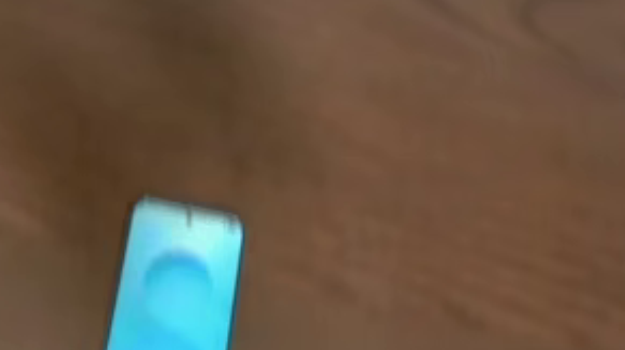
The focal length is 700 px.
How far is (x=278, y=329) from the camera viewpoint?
417 millimetres

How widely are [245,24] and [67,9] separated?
0.119 metres

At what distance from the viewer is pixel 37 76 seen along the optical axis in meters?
0.410

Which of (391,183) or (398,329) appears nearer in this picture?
(398,329)

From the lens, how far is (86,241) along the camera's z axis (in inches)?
15.43

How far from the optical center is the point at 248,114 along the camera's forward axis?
453mm

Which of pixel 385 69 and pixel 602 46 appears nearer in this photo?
pixel 385 69

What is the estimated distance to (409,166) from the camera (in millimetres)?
485

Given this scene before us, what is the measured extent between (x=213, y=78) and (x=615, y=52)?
1.082 ft

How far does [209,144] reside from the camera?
43.7cm

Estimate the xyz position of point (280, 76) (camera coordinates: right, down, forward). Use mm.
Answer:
(-23, -66, 471)

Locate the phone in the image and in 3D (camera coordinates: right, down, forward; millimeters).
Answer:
(166, 344), at (-83, 96, 386)

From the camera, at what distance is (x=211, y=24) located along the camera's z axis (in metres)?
0.464

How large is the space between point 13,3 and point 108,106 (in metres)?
0.090

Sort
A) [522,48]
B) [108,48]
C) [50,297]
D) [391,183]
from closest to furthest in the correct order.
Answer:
[50,297] → [108,48] → [391,183] → [522,48]

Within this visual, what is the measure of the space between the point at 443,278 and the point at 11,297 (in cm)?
26.9

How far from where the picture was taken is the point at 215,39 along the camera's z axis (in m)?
0.462

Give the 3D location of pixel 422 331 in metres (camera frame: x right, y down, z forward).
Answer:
(0.066, 0.098, 0.451)
